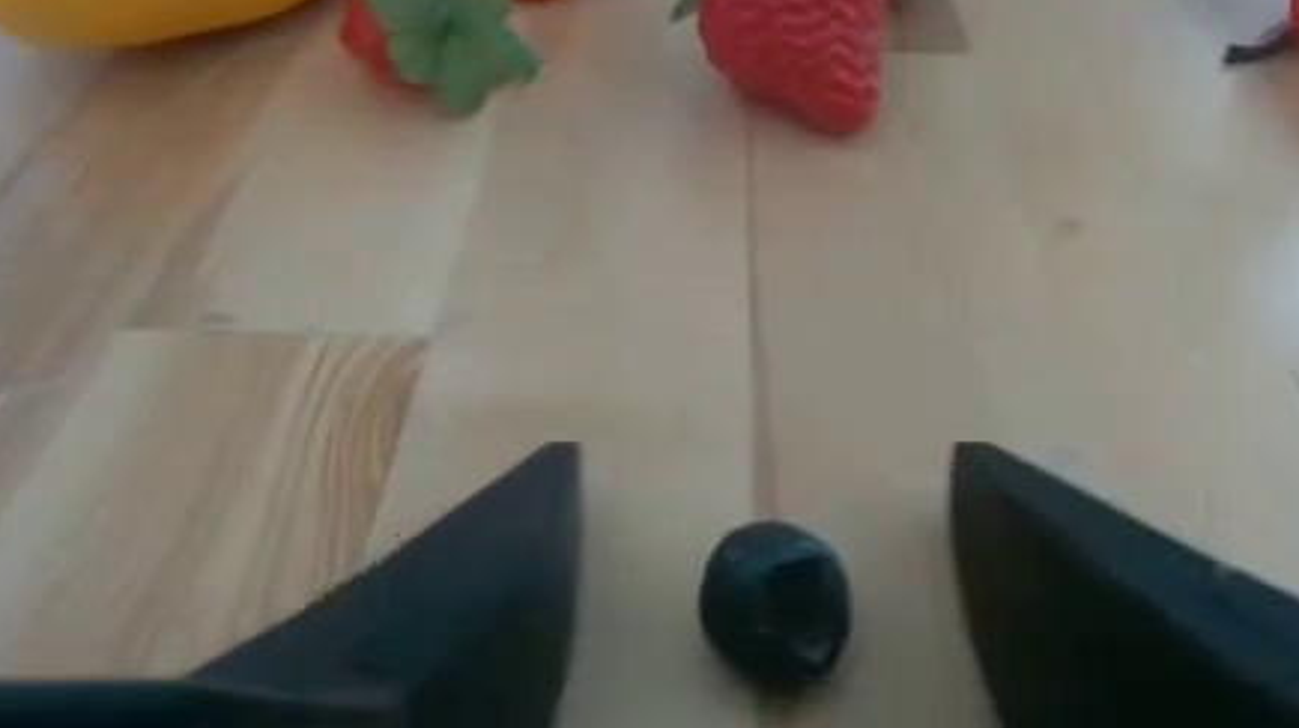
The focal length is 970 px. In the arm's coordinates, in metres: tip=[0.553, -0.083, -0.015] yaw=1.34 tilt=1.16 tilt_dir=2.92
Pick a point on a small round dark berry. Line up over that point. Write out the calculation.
Small round dark berry: pixel (771, 604)
Spot straight below the gripper: (780, 516)
Gap right in the picture ~ -0.002 m
Gap up in the picture ~ -0.016 m
Picture right, in the arm's axes = (cos(yaw), sin(yaw)) = (cos(1.34), sin(1.34)) = (0.229, 0.973)
Picture up, in the arm's axes = (-sin(yaw), cos(yaw)) = (-0.973, 0.229)
Move = gap right * picture right + gap up * picture up = -0.002 * (0.229, 0.973) + (-0.016) * (-0.973, 0.229) = (0.015, -0.006) m
Target = tip + move = (0.553, -0.083) + (0.015, -0.006) = (0.568, -0.089) m
Distance to move = sqrt(0.015**2 + (-0.006)**2) = 0.016 m
Lined up already (within 0.02 m)? 0.016 < 0.02, so yes
